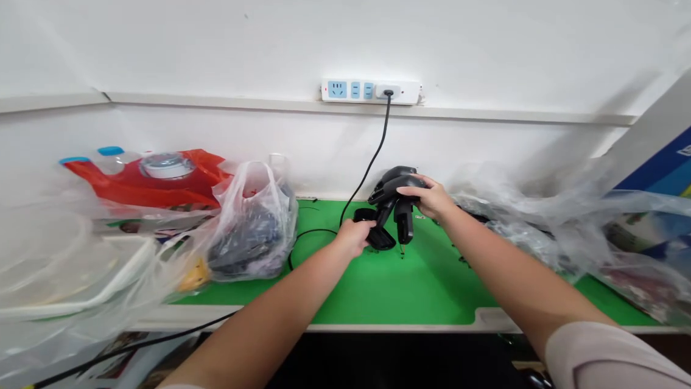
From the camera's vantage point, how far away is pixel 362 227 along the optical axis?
38.0cm

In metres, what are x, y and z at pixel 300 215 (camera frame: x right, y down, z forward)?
(-0.115, 0.074, 0.540)

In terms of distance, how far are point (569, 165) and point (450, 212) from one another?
1.313 feet

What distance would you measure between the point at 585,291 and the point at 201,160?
831mm

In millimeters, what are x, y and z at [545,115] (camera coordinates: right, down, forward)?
(447, -232, 367)

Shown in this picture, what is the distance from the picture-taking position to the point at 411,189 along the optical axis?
364mm

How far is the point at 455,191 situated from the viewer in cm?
51.1

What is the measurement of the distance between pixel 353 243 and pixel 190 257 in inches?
9.75

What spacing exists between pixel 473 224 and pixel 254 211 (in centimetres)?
39.2

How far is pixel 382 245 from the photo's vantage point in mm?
392

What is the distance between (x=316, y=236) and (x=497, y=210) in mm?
459

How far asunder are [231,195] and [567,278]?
0.629m

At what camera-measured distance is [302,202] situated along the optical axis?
595 millimetres

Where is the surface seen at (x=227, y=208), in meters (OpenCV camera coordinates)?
(-0.193, 0.029, 0.346)

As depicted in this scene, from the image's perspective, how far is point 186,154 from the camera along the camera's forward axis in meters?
0.412

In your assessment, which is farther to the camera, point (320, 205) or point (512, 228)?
point (320, 205)

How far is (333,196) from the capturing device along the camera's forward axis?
58.2 centimetres

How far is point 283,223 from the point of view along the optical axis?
0.403m

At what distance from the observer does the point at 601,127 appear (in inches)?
14.56
